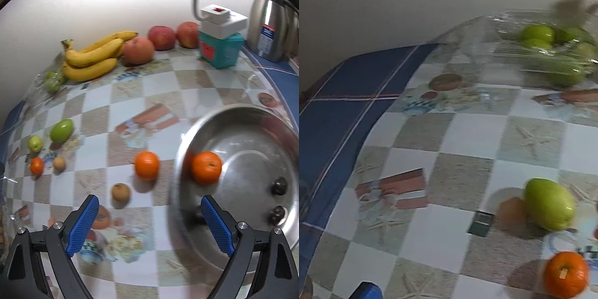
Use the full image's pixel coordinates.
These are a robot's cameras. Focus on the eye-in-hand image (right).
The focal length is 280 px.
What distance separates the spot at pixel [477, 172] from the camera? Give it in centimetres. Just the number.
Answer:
28.8
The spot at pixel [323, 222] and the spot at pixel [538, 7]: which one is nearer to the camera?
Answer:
spot at pixel [323, 222]
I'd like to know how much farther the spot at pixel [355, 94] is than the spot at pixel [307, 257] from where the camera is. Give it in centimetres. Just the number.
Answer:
19.5
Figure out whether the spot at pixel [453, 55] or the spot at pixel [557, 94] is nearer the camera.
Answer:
spot at pixel [557, 94]
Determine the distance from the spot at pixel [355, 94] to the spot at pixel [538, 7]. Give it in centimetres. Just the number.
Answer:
33.8
